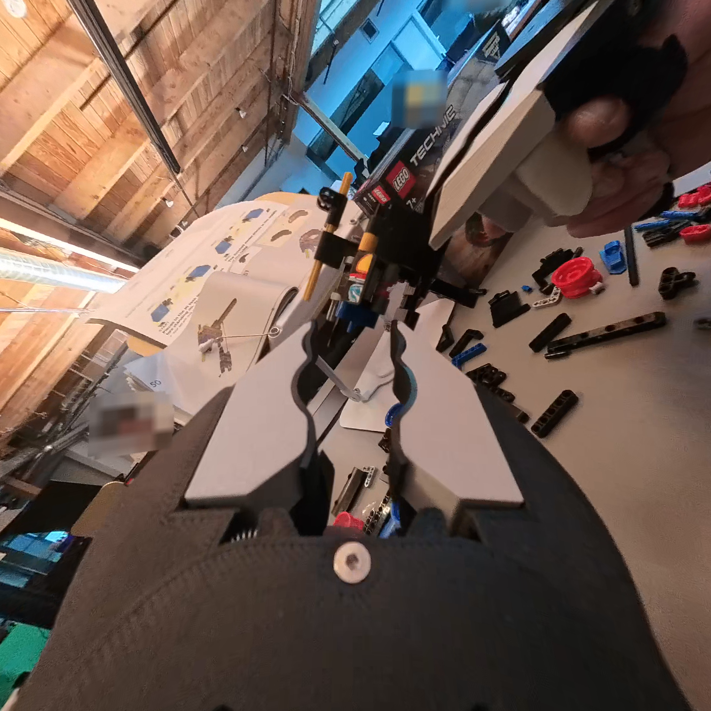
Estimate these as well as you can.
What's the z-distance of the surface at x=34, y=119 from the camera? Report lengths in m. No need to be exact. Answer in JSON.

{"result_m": 2.5}

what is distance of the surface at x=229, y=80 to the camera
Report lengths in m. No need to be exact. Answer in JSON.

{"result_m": 4.7}

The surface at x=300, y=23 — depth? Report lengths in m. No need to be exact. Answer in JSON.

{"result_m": 4.6}

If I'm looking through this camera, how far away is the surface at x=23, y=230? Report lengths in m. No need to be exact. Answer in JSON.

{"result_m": 2.0}

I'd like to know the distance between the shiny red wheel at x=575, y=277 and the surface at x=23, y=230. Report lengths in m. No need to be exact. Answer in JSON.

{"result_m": 3.0}

